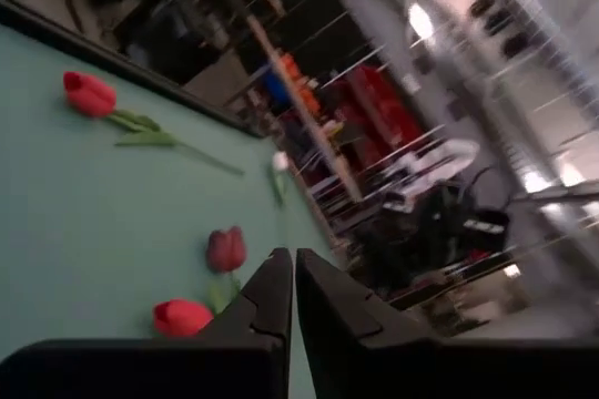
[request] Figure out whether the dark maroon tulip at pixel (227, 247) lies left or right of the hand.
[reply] Left.
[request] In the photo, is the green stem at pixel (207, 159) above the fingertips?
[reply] Yes.
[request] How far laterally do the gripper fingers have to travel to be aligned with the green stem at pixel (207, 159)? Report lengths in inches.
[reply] 3 inches left.
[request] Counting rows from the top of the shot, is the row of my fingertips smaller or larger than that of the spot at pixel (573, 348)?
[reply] Smaller.
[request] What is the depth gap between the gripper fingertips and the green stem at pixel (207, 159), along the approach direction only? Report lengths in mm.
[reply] 399 millimeters.
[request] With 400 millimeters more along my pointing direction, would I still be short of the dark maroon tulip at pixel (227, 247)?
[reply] No.
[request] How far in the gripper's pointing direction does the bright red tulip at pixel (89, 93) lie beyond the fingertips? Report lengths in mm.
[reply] 223 millimeters.
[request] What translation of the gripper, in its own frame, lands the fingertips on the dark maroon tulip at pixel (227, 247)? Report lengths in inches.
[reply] 2 inches left, 4 inches down and 9 inches forward.
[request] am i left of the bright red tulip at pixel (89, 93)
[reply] No.
